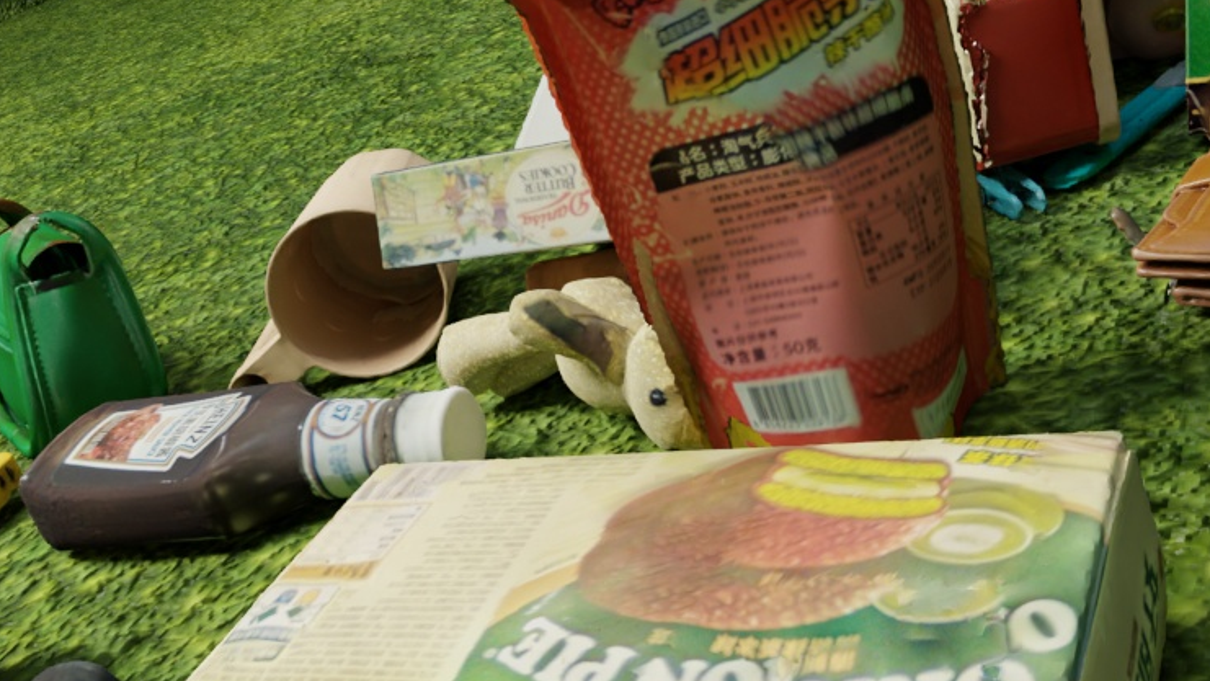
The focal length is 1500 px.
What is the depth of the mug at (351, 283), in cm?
73.4
